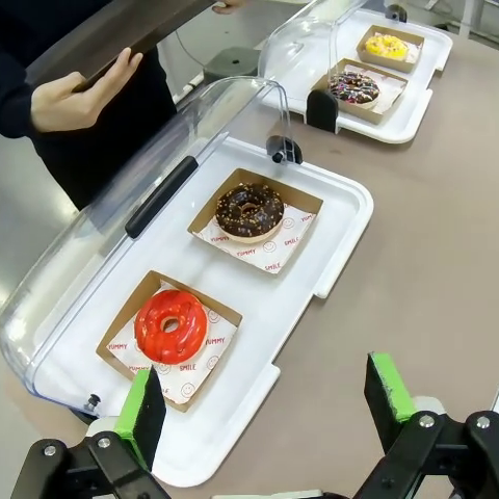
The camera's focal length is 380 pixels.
Q: Give your best guess for how wide the chocolate donut located at (x=251, y=210) is.
A: 3.6 inches
Q: Compare the depth of the red donut located at (x=165, y=347) and the chocolate donut located at (x=251, y=210). Which is farther?
A: the chocolate donut
